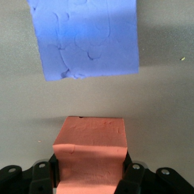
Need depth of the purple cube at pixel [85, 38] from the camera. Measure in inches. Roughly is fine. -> 4
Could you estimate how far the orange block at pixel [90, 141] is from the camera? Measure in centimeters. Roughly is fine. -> 13
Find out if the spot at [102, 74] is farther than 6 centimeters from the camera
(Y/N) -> Y
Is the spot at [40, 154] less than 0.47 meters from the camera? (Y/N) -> Y
